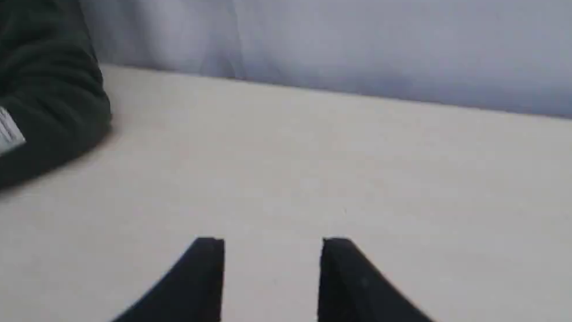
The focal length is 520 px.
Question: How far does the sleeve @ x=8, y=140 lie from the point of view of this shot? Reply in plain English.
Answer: 57.7 cm or so.

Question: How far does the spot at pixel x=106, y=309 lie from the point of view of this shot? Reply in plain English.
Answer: 45.1 cm or so.

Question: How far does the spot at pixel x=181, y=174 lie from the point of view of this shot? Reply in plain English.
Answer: 60.2 cm or so.

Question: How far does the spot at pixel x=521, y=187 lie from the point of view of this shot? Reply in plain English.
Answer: 52.6 cm or so.

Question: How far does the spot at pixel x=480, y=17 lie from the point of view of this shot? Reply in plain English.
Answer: 61.0 cm or so.

